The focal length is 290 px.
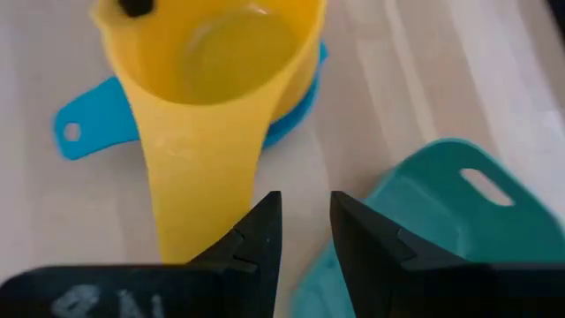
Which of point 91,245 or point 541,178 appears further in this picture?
point 541,178

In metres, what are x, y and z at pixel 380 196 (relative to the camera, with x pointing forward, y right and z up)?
(0.197, 0.068, -0.027)

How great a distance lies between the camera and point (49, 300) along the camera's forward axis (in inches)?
1.35

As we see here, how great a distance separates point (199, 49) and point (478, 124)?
0.213 metres

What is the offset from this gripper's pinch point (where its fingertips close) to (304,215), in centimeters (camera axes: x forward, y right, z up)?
(8.6, 0.5, -2.2)

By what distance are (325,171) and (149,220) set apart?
0.121m

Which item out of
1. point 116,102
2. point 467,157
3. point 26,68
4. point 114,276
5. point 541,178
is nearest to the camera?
point 114,276

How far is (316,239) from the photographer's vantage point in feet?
0.633

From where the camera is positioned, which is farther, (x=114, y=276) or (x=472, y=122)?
(x=472, y=122)

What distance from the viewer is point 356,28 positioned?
0.224 metres

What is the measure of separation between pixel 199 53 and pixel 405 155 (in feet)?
0.521

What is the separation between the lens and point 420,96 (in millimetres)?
220

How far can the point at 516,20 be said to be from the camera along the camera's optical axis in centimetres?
24.1

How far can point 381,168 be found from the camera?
207mm

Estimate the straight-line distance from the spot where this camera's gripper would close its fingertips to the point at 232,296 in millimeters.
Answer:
72

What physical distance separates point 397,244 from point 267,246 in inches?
1.18

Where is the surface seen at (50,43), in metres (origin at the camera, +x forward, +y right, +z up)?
(0.194, -0.158, 0.077)

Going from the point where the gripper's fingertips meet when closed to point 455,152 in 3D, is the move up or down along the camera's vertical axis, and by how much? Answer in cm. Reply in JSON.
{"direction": "up", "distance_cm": 2.1}

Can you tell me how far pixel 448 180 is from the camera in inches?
7.34

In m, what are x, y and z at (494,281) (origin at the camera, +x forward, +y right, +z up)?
(0.034, 0.026, -0.015)

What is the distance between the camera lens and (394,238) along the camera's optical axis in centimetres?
6.8

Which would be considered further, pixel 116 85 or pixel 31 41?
pixel 31 41

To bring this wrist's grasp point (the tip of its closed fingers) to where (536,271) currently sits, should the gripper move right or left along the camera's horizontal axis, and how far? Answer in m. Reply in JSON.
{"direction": "right", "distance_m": 0.020}

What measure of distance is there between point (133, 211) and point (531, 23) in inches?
13.68

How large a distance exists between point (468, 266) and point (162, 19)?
0.127 meters

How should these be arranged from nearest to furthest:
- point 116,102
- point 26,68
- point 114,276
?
1. point 114,276
2. point 116,102
3. point 26,68

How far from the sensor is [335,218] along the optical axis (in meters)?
0.095
